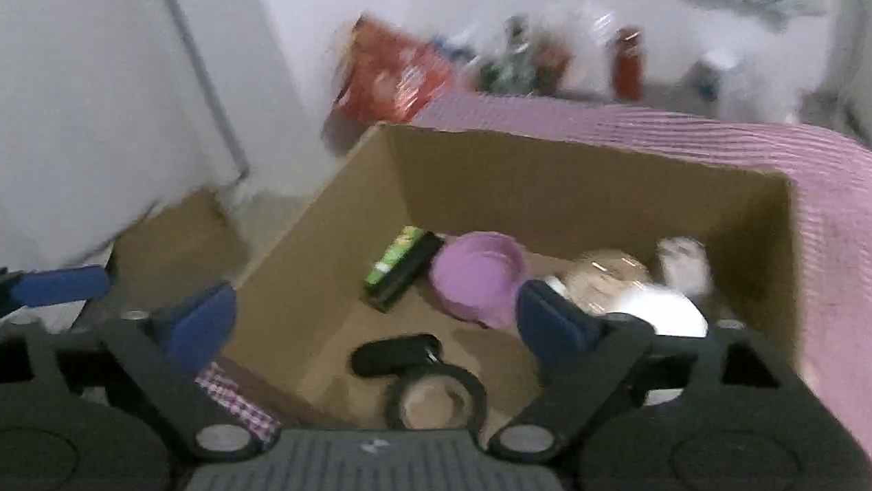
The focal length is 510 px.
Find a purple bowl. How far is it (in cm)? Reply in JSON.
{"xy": [477, 279], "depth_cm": 42.8}
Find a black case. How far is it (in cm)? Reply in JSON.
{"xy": [396, 354], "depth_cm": 39.2}
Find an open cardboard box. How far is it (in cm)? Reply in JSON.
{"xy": [574, 179], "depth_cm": 38.7}
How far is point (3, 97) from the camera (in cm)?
91.9
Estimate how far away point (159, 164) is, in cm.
133.6
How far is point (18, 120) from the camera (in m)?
0.963
